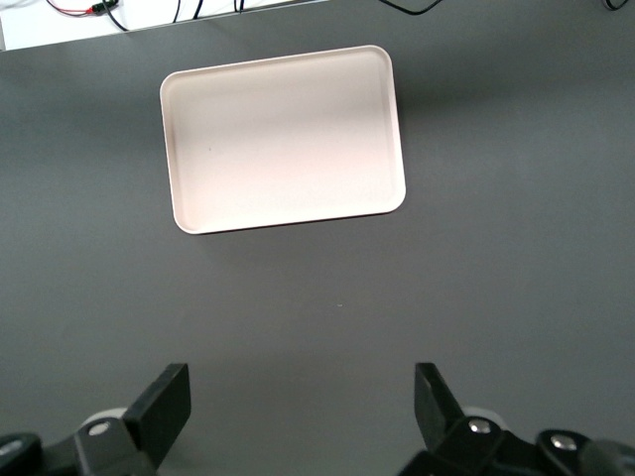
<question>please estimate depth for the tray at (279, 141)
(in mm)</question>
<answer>Looks like 623 millimeters.</answer>
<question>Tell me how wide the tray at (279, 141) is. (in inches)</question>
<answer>About 10.6 inches.</answer>
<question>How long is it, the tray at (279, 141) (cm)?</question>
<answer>Looks like 38.0 centimeters.</answer>
